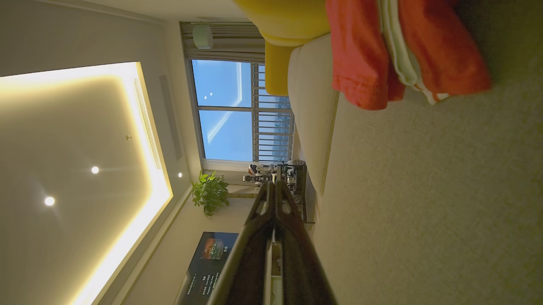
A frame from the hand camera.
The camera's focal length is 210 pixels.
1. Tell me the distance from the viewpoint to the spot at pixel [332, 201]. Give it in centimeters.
40.2 centimeters
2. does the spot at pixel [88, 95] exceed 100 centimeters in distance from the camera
yes
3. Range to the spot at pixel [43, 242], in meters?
1.800 meters
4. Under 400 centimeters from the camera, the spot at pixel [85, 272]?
yes
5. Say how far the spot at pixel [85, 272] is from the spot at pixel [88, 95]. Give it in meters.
1.969 meters
